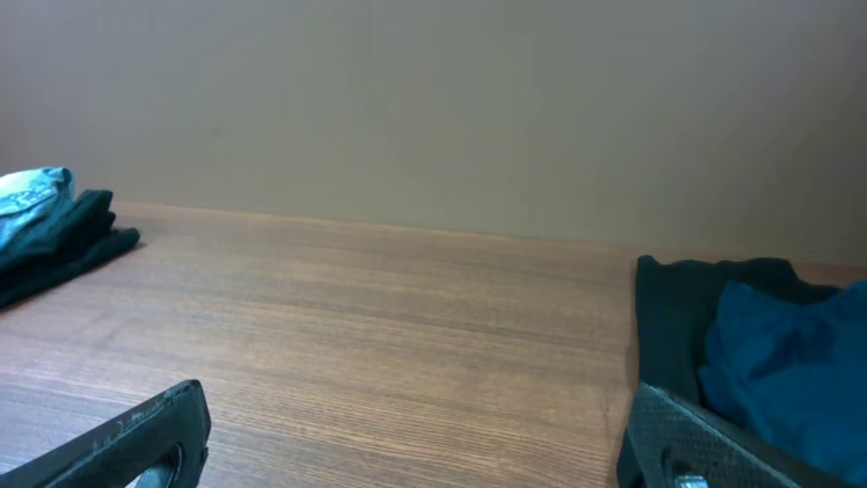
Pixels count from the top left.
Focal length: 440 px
**The gripper tips — how far from the dark garment at x=783, y=373?**
The dark garment at x=783, y=373 is 369 mm away.

